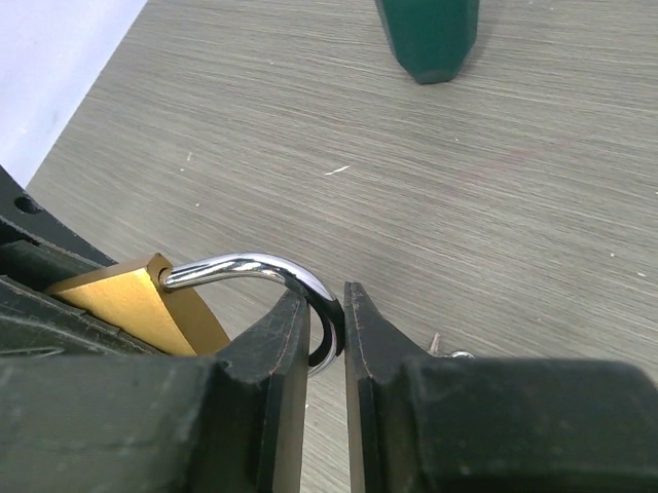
Q: Taking 80 millimeters as the threshold, is point (553,407) beyond it from the camera? Write 1 for yes and 0 for no.
A: 0
Q: How far from the camera would you say point (191,39) is?
A: Maybe 537 millimeters.
Q: Of point (643,90) and point (241,107), which lies nearer to the camera?
A: Point (643,90).
Q: the depth at point (514,387)?
A: Close to 32 millimeters.
Q: I'd like the distance from the camera to point (318,266).
A: Approximately 365 millimeters.
